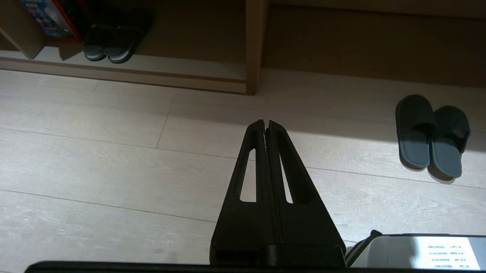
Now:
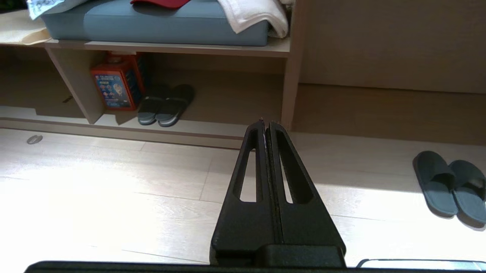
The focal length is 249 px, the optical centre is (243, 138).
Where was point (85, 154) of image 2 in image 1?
[31, 95]
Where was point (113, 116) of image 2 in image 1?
[56, 49]
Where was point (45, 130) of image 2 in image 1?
out of view
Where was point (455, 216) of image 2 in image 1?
[425, 168]
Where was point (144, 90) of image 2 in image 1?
[90, 15]
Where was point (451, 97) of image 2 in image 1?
[462, 25]
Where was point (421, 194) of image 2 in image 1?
[396, 144]
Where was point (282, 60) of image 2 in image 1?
out of view
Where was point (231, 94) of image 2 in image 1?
[197, 20]
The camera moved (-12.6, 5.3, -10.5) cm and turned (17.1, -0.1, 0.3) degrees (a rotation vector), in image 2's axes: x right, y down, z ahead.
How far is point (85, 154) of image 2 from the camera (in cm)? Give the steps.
In image 1: (31, 95)
Lens distortion: small
Without the rotation = (31, 95) rotated by (-17.1, 0.1, -0.3) degrees = (33, 171)
Parallax in x = 33 − 85 = -52 px
Pixels from centre = 33 − 243 = -210 px
Depth = (focal length × move right − pixels from centre × move ahead) / parallax = (249 × (-12.6) − (-210) × (-10.5)) / (-52) = (-3137.4 − 2205) / (-52) = -5342.4 / (-52) = 102.7 cm
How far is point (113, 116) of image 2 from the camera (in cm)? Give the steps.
In image 1: (56, 49)
Lens distortion: small
Without the rotation = (56, 49) rotated by (-17.1, 0.1, -0.3) degrees = (67, 128)
Parallax in x = 67 − 113 = -46 px
Pixels from centre = 67 − 243 = -176 px
Depth = (focal length × move right − pixels from centre × move ahead) / parallax = (249 × (-12.6) − (-176) × (-10.5)) / (-46) = (-3137.4 − 1848) / (-46) = -4985.4 / (-46) = 108.4 cm
